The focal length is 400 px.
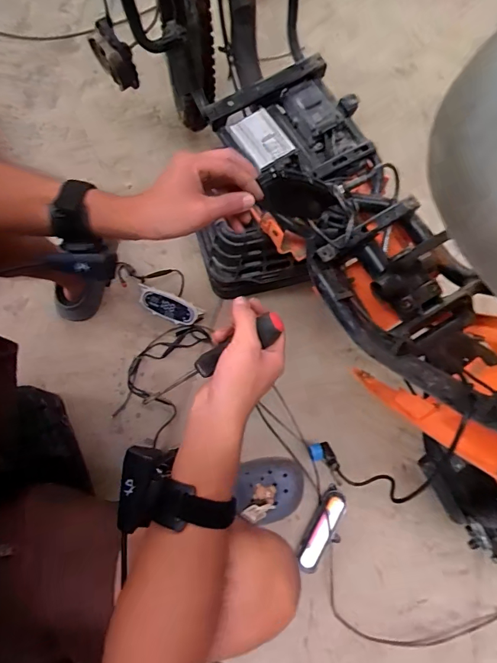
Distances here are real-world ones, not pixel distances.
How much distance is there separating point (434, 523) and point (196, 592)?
65.8cm

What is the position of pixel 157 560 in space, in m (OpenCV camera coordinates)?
(-0.072, 0.181, 0.318)

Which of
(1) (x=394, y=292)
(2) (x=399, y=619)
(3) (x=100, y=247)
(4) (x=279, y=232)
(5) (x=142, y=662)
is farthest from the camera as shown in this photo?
(2) (x=399, y=619)

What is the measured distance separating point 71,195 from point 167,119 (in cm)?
70.9

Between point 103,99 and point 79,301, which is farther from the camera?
point 103,99

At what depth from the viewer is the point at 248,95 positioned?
66.2 cm

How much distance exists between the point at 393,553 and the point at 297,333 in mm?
464

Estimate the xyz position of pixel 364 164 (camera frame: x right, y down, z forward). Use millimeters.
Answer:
(191, -275, 666)

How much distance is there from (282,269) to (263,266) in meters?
0.042

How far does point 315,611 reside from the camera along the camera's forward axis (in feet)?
2.463

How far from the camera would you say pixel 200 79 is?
0.748 metres

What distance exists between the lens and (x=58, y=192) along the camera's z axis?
1.262 feet

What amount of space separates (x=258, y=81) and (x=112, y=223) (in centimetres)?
43.5

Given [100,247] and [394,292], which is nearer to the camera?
[100,247]

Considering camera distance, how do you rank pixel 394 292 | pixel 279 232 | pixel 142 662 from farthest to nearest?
pixel 279 232 > pixel 394 292 > pixel 142 662

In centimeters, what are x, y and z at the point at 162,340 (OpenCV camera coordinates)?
(-18.2, 1.8, 85.2)

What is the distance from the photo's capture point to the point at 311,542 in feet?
2.474

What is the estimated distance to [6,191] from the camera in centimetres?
36.9

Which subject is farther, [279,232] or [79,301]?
[79,301]

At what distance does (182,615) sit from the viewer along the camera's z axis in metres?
0.301

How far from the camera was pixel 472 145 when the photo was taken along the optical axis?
0.840 feet

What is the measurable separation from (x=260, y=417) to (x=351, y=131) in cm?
55.6

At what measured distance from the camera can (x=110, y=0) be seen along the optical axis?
98.1 cm
